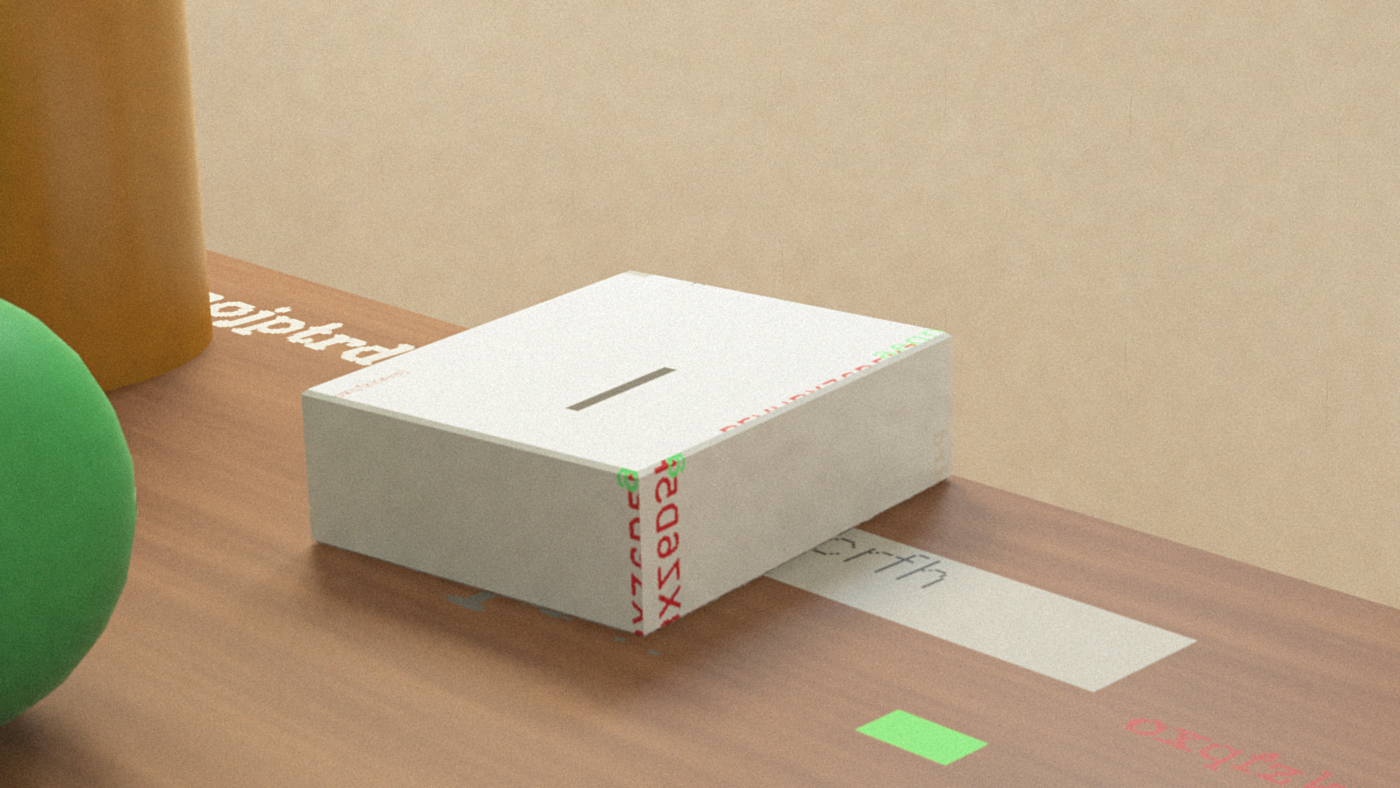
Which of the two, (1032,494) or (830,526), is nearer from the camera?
(830,526)

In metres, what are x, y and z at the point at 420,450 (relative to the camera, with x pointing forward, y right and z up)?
(0.456, -0.044, -0.009)

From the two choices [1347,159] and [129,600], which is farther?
[1347,159]

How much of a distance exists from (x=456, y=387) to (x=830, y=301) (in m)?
0.414

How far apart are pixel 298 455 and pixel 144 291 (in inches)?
2.42

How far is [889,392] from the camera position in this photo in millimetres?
479

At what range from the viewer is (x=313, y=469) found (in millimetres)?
474

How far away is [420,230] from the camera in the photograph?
3.324 feet

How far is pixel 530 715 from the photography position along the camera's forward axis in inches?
16.24

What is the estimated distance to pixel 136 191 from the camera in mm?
554

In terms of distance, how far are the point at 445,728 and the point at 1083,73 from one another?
1.384 ft

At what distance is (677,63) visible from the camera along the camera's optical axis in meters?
0.898

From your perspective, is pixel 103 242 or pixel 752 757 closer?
pixel 752 757

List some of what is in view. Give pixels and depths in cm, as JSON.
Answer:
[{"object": "box", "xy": [629, 446], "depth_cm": 44.0}]

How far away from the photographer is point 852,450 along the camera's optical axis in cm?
47.4

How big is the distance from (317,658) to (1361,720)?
6.04 inches

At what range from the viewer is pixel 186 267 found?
571 mm

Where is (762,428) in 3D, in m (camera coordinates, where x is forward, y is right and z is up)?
(0.452, 0.010, -0.005)
